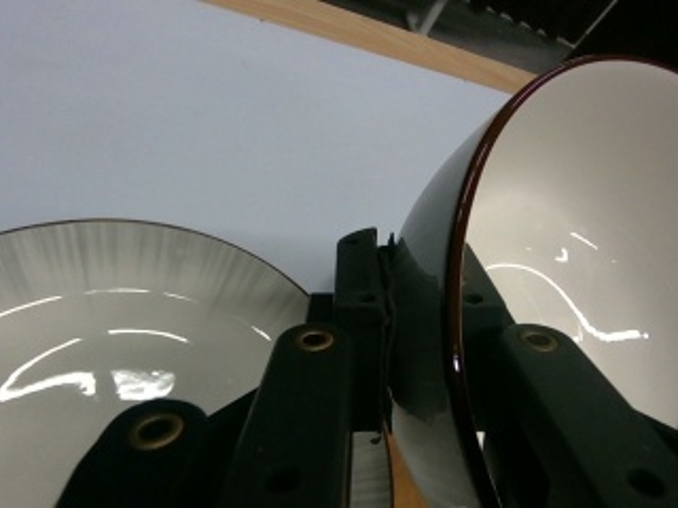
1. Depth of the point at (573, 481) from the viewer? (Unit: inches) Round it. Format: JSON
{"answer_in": 2}
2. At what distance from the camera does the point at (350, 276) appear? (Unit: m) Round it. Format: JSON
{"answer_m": 0.09}
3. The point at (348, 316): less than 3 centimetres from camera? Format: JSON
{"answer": false}
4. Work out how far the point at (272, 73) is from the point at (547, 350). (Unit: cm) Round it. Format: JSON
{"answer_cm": 30}
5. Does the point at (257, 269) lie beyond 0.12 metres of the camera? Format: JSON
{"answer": true}
